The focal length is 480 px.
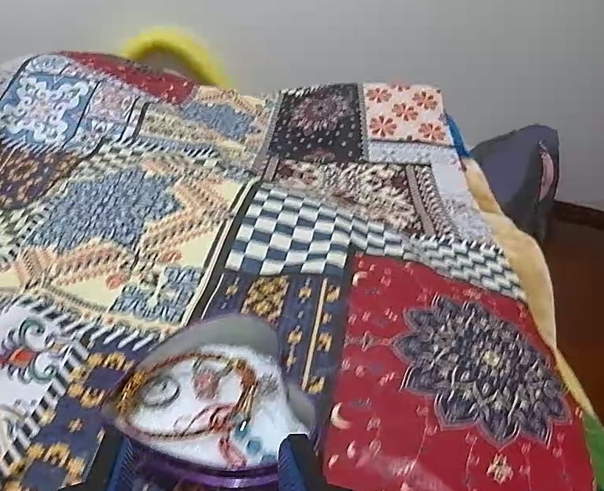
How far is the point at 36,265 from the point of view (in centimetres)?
32.6

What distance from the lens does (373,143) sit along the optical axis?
2.245ft

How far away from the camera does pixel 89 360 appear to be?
264 millimetres

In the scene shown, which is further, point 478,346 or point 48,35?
point 48,35

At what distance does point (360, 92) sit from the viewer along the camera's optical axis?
75.6cm

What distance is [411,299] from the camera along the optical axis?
31.3 cm

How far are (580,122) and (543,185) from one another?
16.54 inches

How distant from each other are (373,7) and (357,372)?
1.30 meters

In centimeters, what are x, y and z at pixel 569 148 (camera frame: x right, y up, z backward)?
(96.9, 37.8, -152.3)

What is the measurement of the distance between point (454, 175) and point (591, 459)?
464 mm

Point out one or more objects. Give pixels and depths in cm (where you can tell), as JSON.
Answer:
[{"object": "heart-shaped purple tin", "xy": [207, 478], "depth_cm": 17.6}, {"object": "red-and-gold bracelet", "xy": [215, 416]}]

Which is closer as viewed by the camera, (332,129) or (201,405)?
(201,405)

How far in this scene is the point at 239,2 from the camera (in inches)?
50.47

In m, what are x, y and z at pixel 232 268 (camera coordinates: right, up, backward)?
(-0.049, -0.016, -0.340)

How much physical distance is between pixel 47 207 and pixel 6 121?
272 millimetres

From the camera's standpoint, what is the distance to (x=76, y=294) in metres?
0.30

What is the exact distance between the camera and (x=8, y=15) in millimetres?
1224
